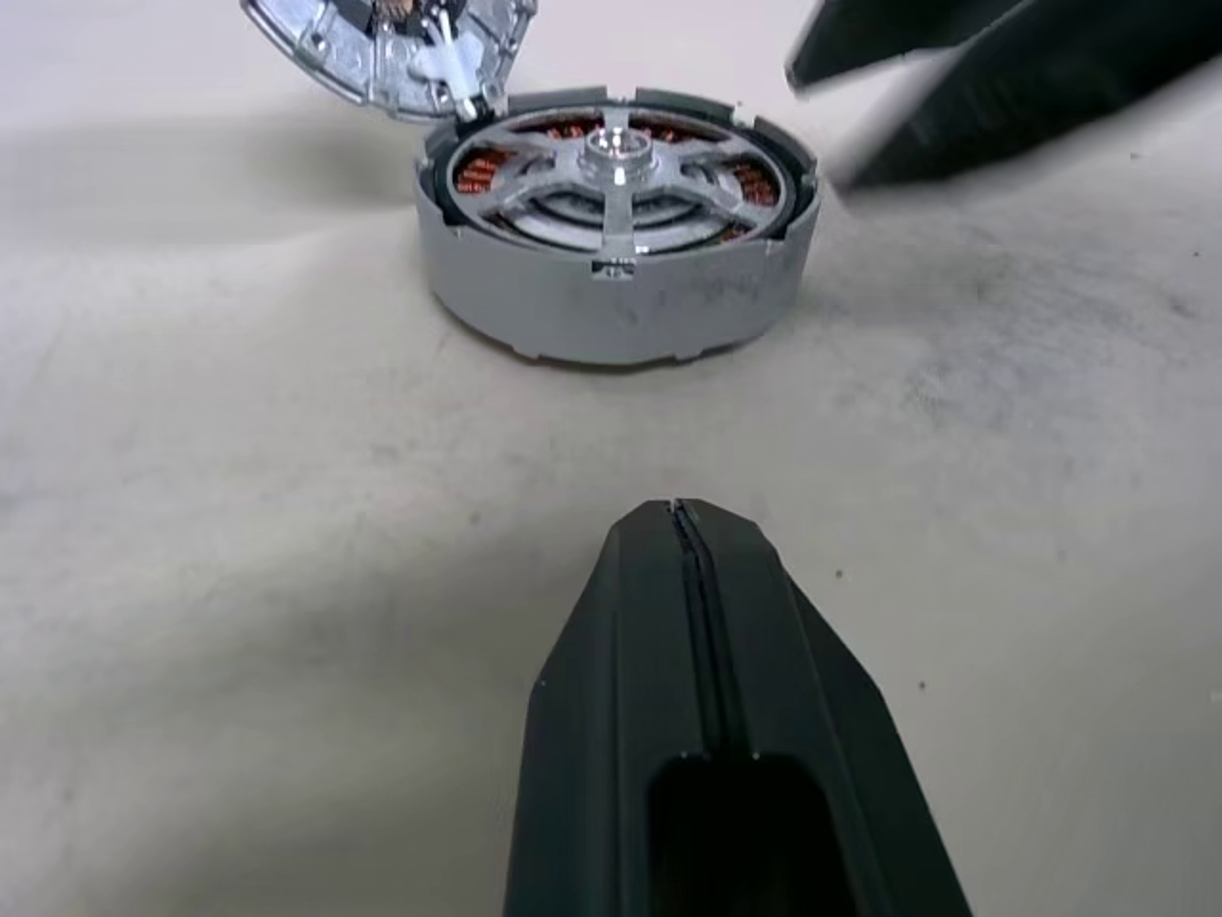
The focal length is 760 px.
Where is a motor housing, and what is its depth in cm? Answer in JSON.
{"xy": [611, 289], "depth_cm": 14.9}
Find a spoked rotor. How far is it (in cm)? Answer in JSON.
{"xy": [615, 169], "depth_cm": 18.0}
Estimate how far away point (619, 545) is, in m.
0.083
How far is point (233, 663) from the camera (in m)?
0.113
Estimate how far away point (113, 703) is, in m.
0.108
